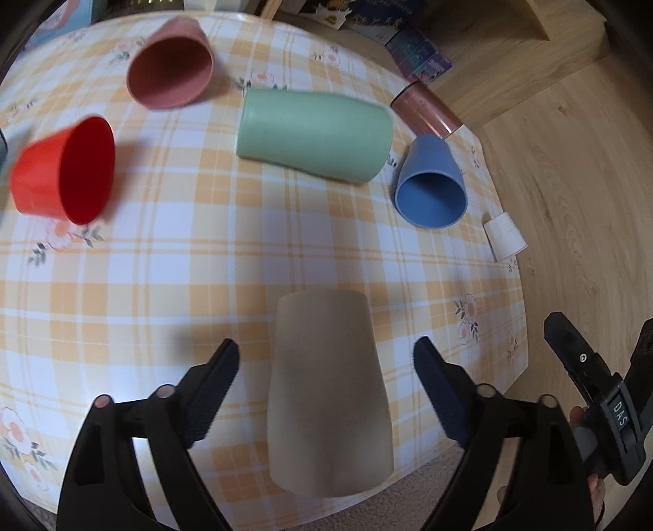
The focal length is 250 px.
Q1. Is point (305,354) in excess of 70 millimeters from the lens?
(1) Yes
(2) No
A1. (1)

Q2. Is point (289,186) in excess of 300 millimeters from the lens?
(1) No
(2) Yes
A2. (1)

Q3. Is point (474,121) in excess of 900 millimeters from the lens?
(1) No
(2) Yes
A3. (1)

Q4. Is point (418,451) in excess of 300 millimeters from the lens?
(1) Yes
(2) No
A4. (2)

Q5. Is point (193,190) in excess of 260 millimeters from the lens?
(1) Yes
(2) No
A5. (2)

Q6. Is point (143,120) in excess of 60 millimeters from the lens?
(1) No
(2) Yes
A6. (2)

